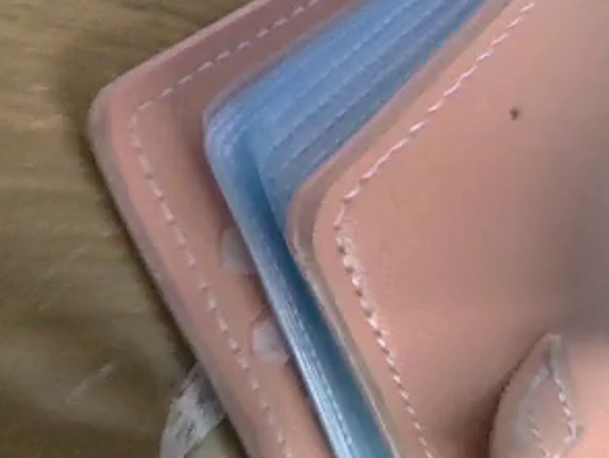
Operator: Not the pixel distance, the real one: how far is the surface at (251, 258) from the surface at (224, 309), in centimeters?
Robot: Approximately 0.7 centimeters.
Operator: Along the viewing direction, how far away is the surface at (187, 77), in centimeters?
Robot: 9.0 centimeters, roughly.
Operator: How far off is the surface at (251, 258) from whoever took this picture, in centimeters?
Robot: I'd estimate 9.3 centimeters.
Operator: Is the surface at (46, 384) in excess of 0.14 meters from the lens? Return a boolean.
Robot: False
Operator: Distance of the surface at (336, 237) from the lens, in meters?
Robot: Looks like 0.075 meters.
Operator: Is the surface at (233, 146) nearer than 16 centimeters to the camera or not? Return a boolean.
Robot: True
